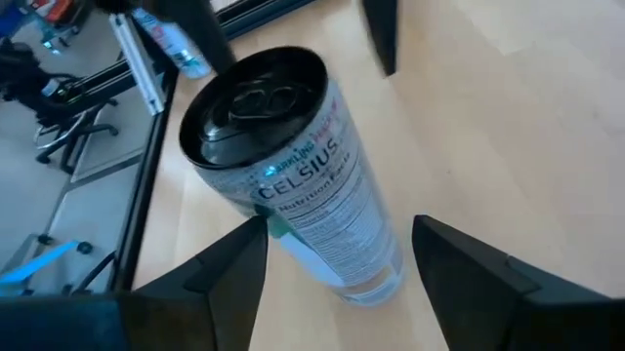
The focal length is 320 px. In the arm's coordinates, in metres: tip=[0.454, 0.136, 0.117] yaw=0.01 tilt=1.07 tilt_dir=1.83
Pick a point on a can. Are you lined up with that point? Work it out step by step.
Can: at (294, 185)
Where the gripper would land if lowered straight down: (406, 312)
Error right in the picture ≈ -0.007 m
Error up in the picture ≈ 0.005 m
Picture right, in the arm's axes = (cos(yaw), sin(yaw)) = (cos(0.01), sin(0.01)) = (1.000, 0.010)
Picture up, in the arm's axes = (-sin(yaw), cos(yaw)) = (-0.010, 1.000)
Move = error right × picture right + error up × picture up = -0.007 × (1.000, 0.010) + 0.005 × (-0.010, 1.000) = (-0.007, 0.005) m
Target = tip + move = (0.454, 0.136) + (-0.007, 0.005) = (0.447, 0.141) m
Length of the move = √((-0.007)² + 0.005²) = 0.009 m
Lined up (within 0.02 m)? 0.009 < 0.02, so yes
